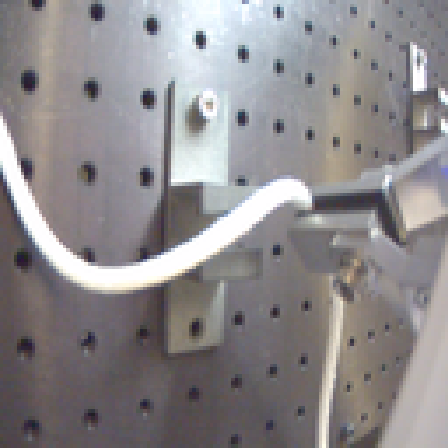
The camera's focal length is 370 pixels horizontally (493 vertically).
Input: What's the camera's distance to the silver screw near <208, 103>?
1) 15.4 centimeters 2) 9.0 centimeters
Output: 1
